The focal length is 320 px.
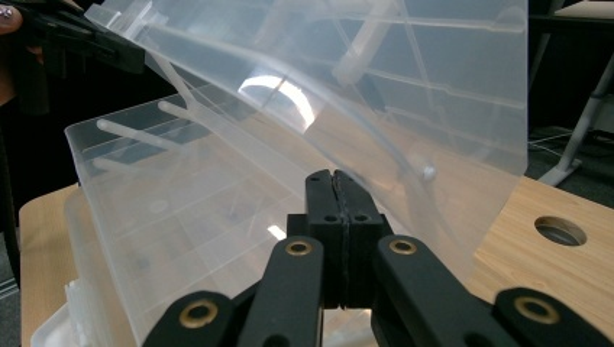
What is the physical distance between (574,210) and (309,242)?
1.529ft

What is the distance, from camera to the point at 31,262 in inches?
14.77

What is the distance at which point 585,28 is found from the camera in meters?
0.827

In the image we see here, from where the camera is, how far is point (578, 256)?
13.18 inches

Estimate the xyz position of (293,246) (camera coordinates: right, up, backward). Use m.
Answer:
(-0.003, -0.017, -0.071)

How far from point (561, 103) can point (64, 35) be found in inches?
85.06

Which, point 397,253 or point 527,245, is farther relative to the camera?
point 527,245

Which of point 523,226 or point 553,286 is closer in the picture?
point 553,286

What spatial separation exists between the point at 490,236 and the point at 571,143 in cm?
142.7

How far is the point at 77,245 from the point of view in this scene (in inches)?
10.43

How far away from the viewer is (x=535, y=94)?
1.764 m

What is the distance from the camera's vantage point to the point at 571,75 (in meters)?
1.607

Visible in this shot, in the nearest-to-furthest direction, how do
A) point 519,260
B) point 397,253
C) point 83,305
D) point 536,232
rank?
point 397,253, point 83,305, point 519,260, point 536,232

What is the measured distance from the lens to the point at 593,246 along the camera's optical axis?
0.345m

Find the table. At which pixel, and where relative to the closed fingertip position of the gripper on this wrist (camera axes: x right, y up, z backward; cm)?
(558, 232), offset (29.5, -6.4, -26.5)

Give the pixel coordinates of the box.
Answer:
[167,217]

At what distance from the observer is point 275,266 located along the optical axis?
0.209 ft

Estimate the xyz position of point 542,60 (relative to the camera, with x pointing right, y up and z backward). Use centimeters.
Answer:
(125.3, 60.4, -165.8)

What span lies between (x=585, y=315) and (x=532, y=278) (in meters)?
0.047
